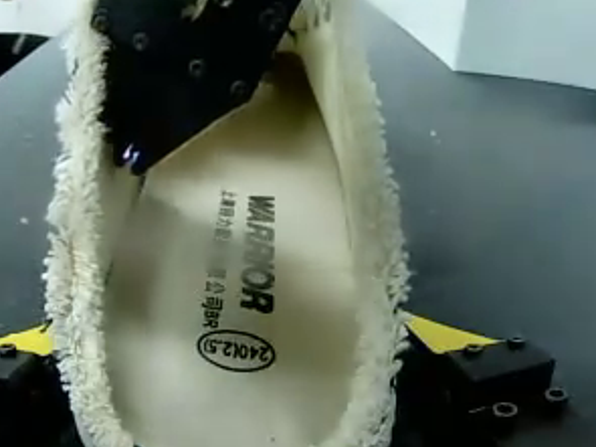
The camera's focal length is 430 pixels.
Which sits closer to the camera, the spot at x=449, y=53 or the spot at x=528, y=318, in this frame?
spot at x=528, y=318
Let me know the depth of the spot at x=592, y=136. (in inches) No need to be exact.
11
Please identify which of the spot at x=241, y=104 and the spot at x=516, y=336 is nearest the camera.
spot at x=241, y=104
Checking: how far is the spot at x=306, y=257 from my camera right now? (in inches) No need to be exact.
5
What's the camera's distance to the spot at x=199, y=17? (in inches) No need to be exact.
3
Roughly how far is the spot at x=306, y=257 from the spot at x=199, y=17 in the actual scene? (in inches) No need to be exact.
3
